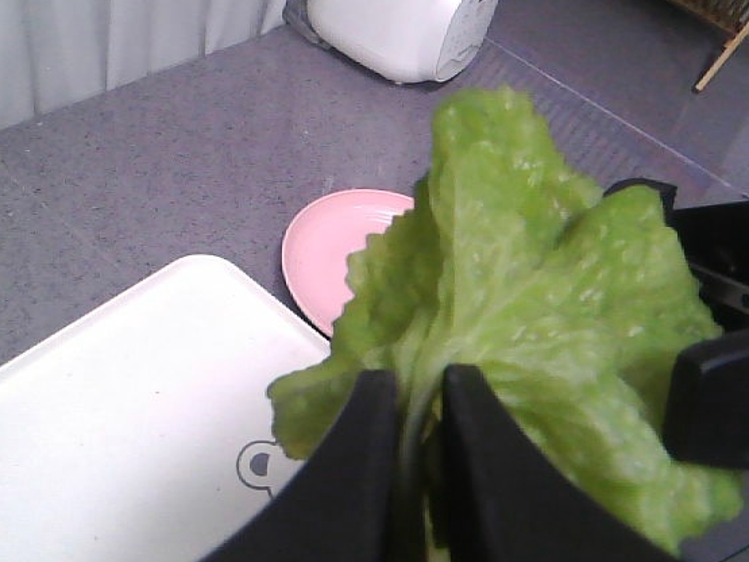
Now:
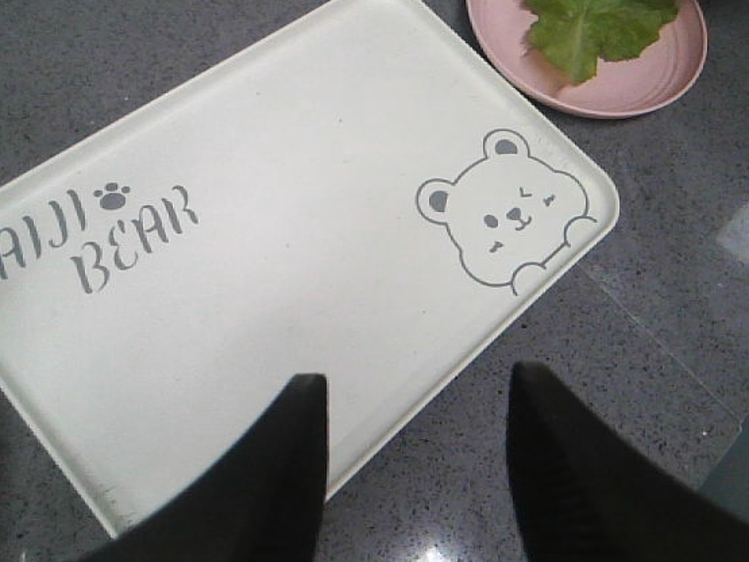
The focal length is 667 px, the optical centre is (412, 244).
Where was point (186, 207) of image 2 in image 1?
out of view
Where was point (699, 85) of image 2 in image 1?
hidden
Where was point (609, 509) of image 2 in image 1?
on the gripper
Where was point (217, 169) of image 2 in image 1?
[22, 462]
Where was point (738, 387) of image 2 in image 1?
out of view
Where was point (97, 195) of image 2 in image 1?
out of view
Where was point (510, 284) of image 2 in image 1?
hidden
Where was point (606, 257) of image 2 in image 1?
hidden
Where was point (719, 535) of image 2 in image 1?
on the gripper
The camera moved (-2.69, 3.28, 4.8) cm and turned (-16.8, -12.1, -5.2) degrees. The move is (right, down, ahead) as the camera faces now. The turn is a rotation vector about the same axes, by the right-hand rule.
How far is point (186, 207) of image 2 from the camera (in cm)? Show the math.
Same point in image 1: out of view, so can't triangulate
Depth ~ 42.8 cm
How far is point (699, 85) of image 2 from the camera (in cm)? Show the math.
Same point in image 1: hidden, so can't triangulate
Depth ~ 55.0 cm
